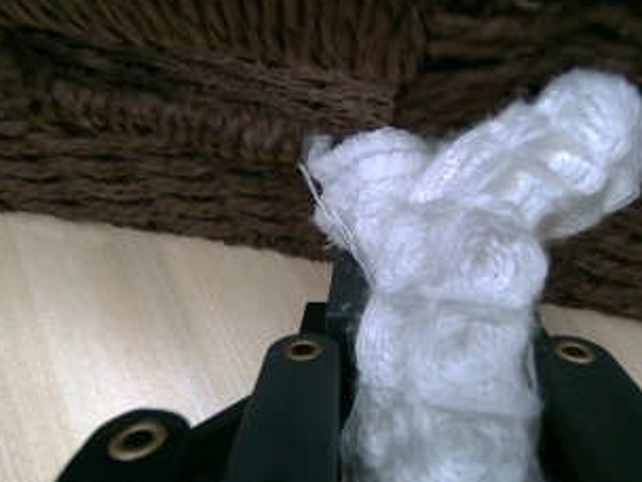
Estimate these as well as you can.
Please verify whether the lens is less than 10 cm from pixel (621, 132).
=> yes
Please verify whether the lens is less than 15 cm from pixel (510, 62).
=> yes
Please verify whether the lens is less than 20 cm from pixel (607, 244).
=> yes
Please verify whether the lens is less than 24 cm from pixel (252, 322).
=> yes
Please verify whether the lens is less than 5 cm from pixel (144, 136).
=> no
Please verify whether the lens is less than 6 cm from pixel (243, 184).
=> no
